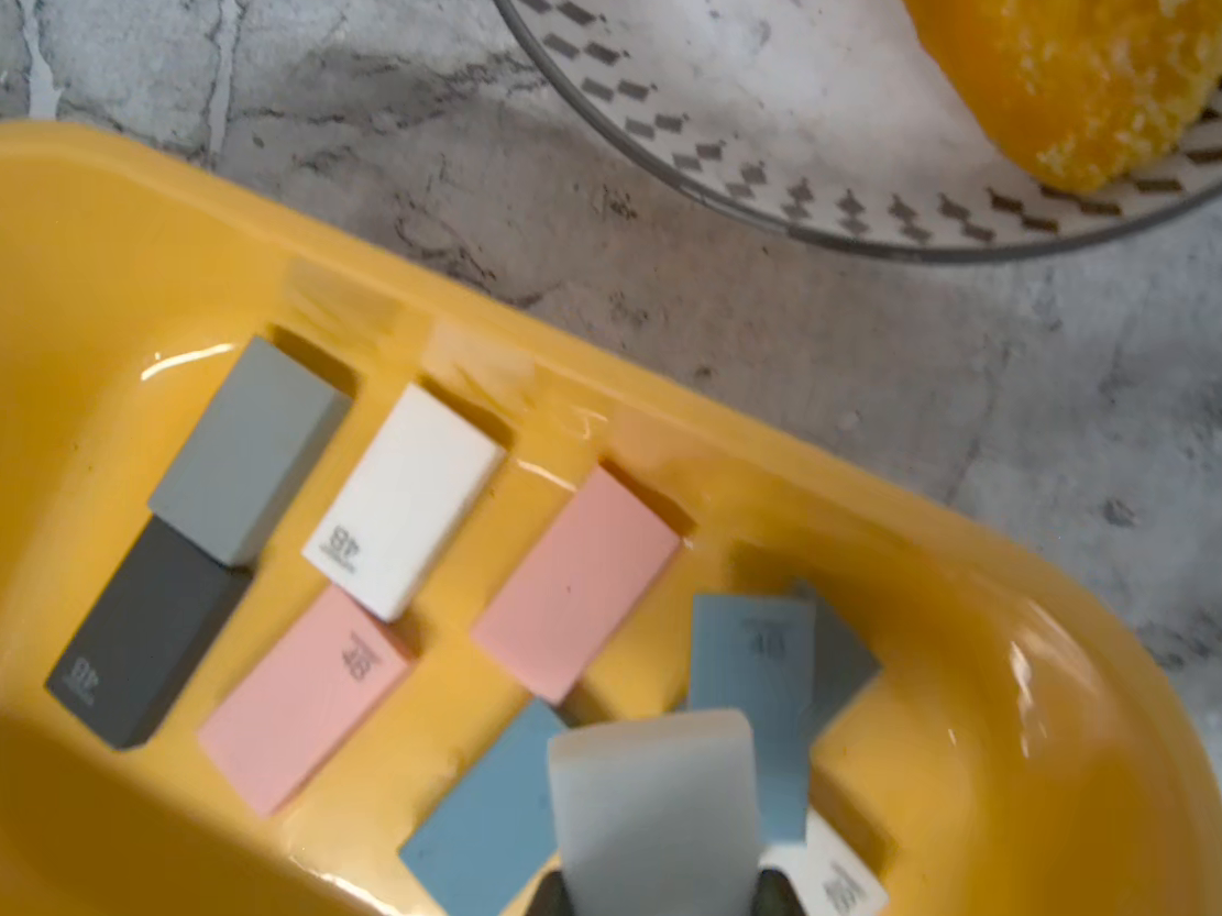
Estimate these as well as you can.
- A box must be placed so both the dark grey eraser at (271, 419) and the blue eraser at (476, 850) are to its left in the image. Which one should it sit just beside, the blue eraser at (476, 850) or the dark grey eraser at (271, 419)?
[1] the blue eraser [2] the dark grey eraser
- [1] the blue eraser
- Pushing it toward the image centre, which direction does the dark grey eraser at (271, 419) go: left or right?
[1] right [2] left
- [1] right
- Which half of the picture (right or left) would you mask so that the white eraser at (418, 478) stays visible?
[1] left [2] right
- [2] right
